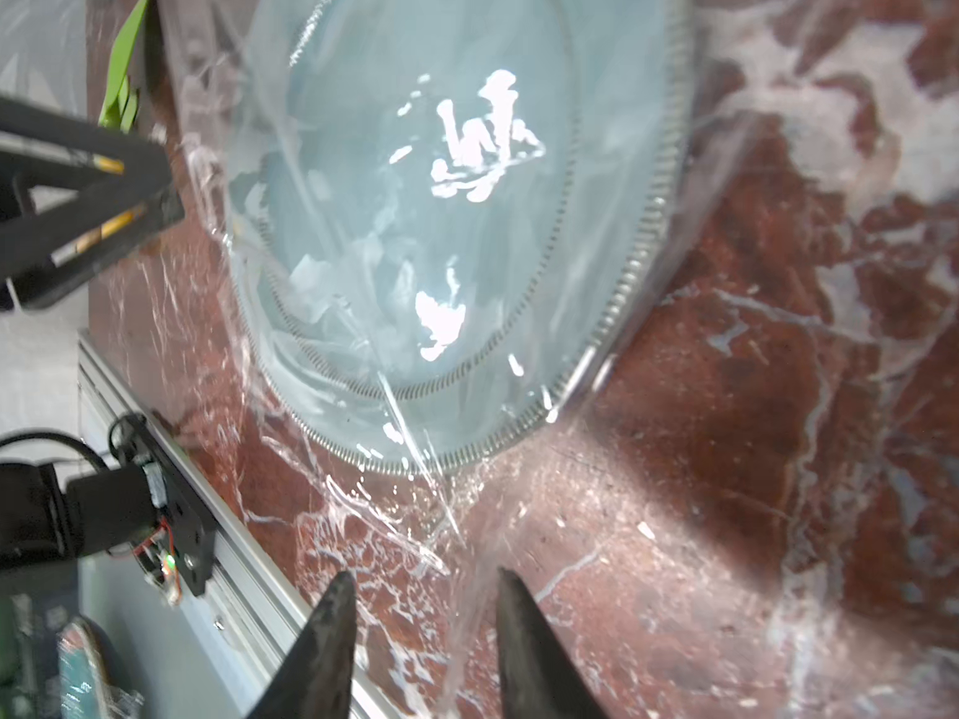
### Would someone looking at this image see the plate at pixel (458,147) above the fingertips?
Yes.

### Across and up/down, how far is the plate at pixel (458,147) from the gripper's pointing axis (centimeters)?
1.1 cm right, then 8.2 cm up.

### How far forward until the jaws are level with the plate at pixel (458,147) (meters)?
0.099 m.

